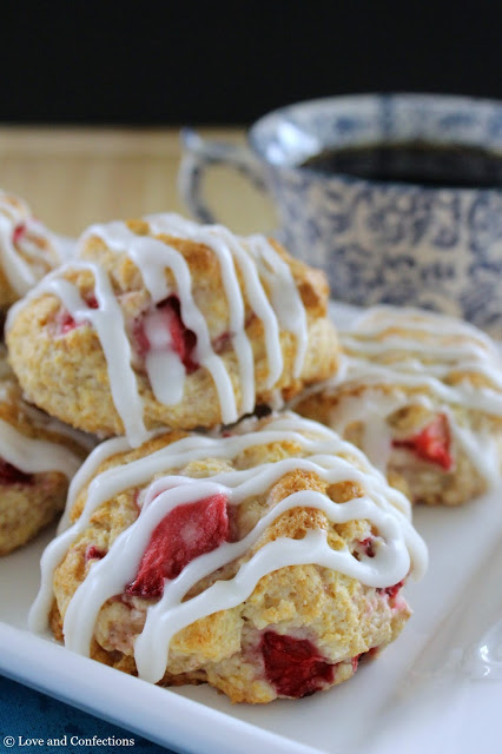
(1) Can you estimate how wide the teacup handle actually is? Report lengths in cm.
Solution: 2.8
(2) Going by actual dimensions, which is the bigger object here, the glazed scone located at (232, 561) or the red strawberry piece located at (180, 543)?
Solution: glazed scone
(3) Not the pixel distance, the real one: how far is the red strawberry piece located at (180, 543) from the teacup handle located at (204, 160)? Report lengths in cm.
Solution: 26.0
